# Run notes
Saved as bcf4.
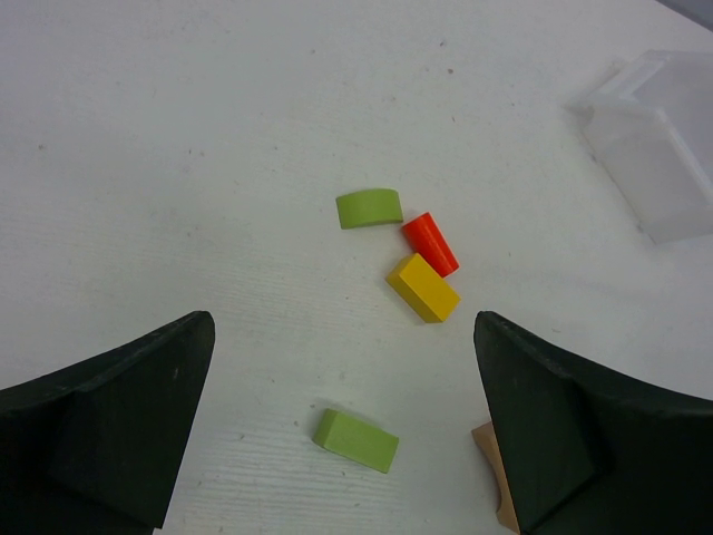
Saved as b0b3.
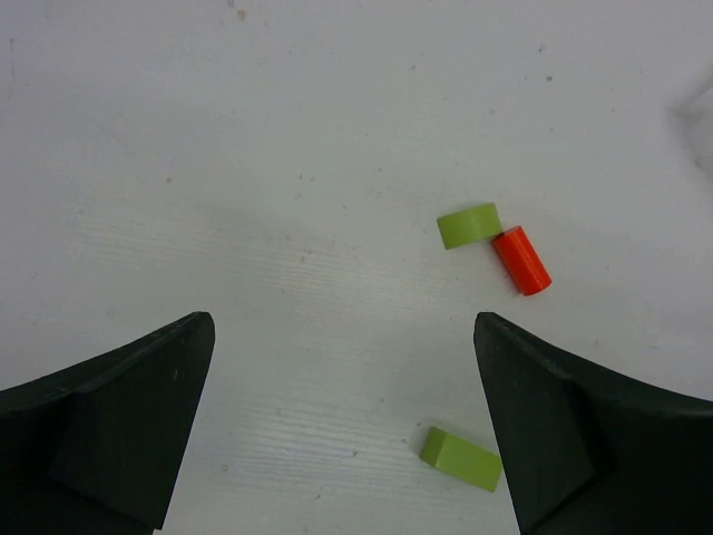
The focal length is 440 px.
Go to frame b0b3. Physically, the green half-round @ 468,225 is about 4.7 cm in length.
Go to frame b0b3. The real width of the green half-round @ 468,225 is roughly 2.7 cm.
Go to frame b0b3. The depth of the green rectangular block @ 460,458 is 29.5 cm.
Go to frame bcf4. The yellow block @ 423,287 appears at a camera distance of 32.1 cm.
